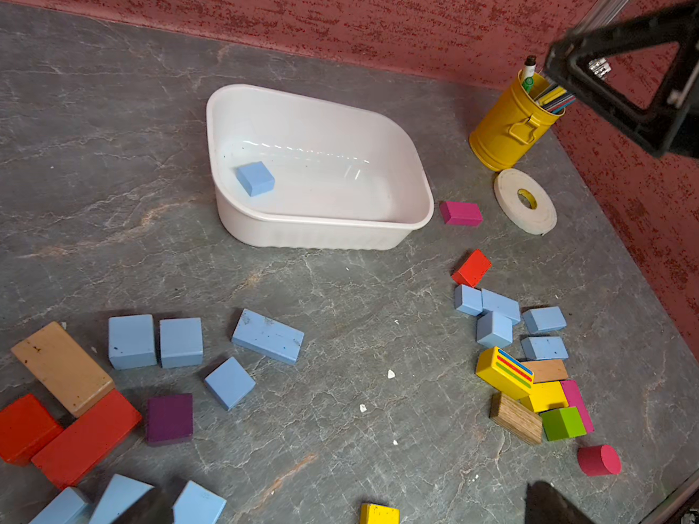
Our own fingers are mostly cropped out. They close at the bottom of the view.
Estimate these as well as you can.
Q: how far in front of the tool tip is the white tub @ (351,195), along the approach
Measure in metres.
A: 0.404 m.
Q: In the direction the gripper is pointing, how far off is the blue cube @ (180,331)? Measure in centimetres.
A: 18.2 cm.
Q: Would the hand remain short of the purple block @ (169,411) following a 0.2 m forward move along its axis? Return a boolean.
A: False
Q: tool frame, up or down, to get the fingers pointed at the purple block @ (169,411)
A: Down.
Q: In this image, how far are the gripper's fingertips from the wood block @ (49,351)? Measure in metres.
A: 0.256 m.
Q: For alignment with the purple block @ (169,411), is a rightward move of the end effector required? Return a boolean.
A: False
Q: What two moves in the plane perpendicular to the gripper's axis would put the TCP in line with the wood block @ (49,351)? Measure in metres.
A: 0.206 m to the left, then 0.054 m down.
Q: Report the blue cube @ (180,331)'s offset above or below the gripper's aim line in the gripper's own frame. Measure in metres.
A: 0.063 m down.
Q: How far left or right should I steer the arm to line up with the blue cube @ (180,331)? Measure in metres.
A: 0.134 m to the left.
